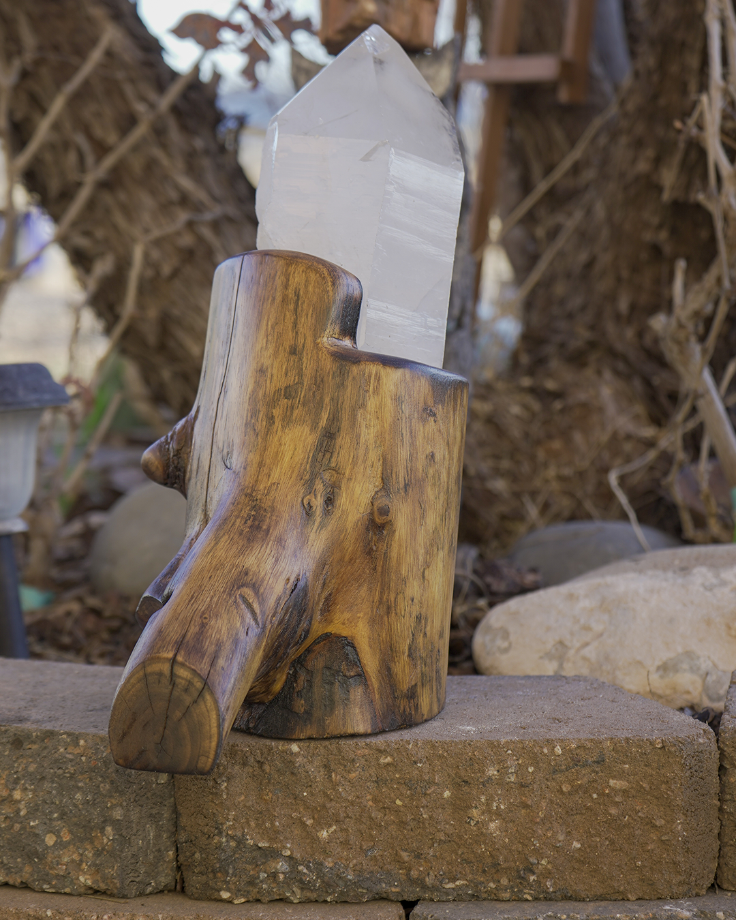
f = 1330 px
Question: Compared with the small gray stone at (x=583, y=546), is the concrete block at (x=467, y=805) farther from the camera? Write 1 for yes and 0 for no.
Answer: 0

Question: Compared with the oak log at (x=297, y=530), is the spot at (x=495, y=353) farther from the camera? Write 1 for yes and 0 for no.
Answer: 1

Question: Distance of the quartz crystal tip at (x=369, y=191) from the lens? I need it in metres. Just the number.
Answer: 0.761

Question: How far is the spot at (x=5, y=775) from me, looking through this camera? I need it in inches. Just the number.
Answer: 28.0

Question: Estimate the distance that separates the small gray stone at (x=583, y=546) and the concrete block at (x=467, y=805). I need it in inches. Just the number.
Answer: 22.7

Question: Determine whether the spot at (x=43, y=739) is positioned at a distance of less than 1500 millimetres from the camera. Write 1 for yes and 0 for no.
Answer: 1

